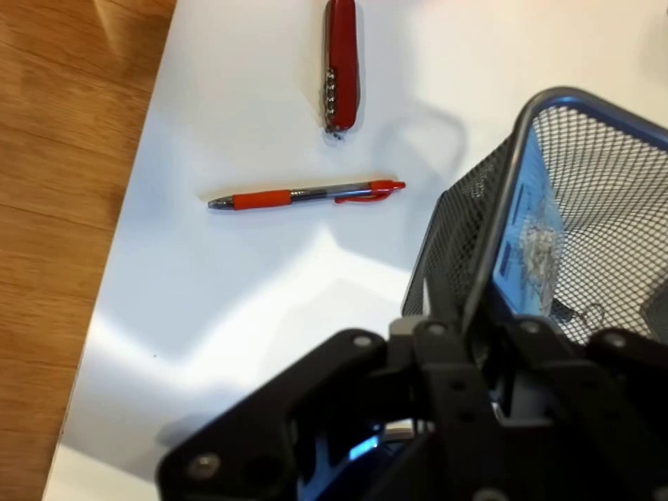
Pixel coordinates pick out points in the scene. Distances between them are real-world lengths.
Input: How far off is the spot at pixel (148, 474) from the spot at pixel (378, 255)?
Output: 222mm
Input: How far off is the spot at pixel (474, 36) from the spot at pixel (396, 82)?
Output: 77mm
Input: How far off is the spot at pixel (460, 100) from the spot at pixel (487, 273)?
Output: 282mm
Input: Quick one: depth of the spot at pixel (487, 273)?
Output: 150mm
